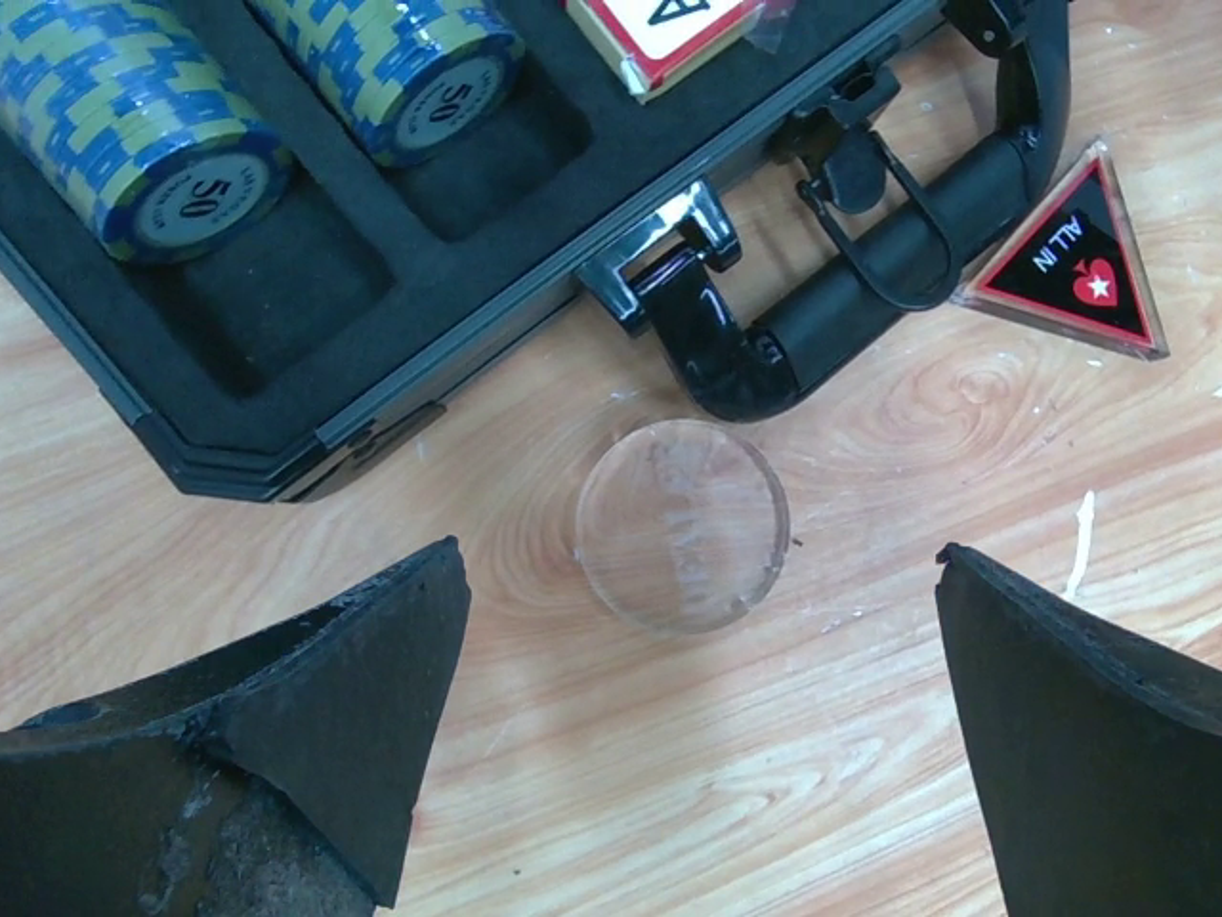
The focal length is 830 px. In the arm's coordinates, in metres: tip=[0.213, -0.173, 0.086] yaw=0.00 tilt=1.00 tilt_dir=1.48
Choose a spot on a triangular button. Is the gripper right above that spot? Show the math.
Triangular button: pixel (1062, 281)
Going straight down, the gripper lands at: (660, 558)
Offset right in the image: about 0.117 m
Offset up in the image: about 0.083 m
Image right, in the arm's axes = (cos(yaw), sin(yaw)) = (cos(0.00), sin(0.00)) = (1.000, 0.000)
Image up, in the arm's axes = (-sin(yaw), cos(yaw)) = (0.000, 1.000)
Move = offset right * image right + offset up * image up = 0.117 * (1.000, 0.000) + 0.083 * (0.000, 1.000) = (0.117, 0.083) m
Goal = tip + move = (0.213, -0.173) + (0.117, 0.083) = (0.330, -0.090) m
Length of the move = sqrt(0.117^2 + 0.083^2) = 0.143 m
Lined up (within 0.02 m)? 0.143 >= 0.02, so no
